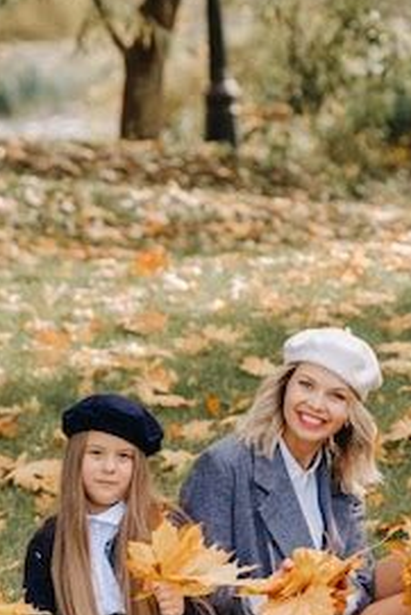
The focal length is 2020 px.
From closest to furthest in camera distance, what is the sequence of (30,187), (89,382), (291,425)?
(291,425) → (89,382) → (30,187)

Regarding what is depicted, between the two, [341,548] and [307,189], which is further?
[307,189]

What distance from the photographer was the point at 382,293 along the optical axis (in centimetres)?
946

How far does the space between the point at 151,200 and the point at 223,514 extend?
8715 mm

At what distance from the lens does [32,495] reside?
6746mm

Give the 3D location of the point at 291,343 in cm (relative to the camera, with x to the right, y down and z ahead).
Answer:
(21, 9, 489)

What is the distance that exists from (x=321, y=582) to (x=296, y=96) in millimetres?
12295

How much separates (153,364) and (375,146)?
10876mm

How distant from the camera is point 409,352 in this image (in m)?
8.18

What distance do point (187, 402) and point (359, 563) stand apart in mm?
3112

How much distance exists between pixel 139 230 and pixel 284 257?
170 cm

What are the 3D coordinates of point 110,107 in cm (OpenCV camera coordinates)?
(-123, -256, 2596)

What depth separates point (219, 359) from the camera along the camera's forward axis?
8.26m

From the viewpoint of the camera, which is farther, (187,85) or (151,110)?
(187,85)

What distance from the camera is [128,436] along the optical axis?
15.6 feet

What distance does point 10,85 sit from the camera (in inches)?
1333

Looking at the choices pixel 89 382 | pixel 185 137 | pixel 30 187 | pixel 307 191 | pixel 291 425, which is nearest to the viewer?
pixel 291 425

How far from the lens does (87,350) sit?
8.45 meters

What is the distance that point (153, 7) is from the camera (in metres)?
17.5

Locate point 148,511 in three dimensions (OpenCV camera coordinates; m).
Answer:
(-0.13, 0.48, 4.80)

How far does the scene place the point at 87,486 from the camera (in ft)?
15.6

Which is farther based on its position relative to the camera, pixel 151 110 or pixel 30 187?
pixel 151 110

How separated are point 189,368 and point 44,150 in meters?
7.58
